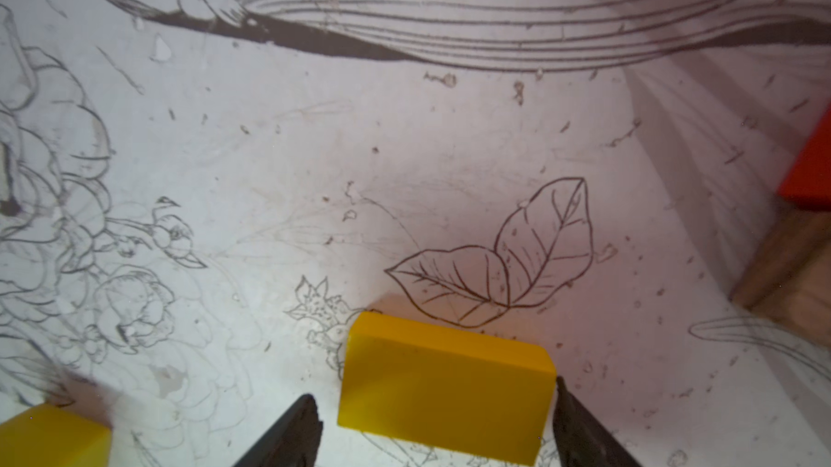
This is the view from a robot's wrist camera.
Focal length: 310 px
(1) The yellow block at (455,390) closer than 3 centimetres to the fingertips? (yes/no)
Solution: yes
